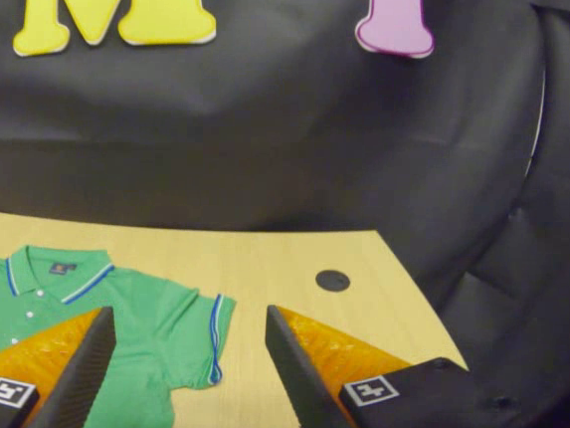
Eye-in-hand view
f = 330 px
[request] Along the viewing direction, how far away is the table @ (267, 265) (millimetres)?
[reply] 494mm.
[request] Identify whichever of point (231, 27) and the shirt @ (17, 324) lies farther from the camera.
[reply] Point (231, 27).
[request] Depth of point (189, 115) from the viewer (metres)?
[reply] 0.437m.
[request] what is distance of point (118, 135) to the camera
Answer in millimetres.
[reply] 432mm.
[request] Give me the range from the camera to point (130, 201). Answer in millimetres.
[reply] 506mm.
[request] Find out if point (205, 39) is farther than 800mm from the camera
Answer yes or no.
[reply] No.
